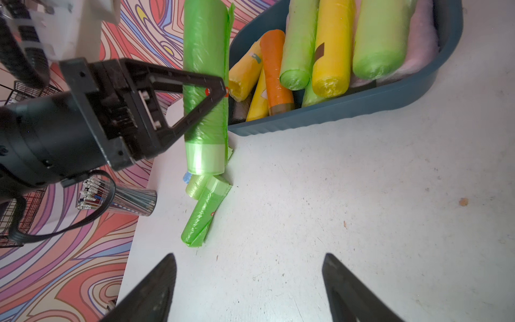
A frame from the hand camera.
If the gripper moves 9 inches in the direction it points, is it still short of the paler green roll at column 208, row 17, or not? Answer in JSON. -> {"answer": false}
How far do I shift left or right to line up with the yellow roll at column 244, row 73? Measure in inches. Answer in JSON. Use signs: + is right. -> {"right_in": -0.5}
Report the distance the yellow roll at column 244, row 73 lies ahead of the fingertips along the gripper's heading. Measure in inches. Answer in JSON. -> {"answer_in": 13.0}
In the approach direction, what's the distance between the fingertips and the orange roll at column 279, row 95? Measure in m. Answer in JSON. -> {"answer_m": 0.257}
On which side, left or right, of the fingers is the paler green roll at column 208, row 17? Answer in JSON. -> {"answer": "left"}
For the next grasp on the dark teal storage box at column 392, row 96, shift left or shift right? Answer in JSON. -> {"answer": "right"}
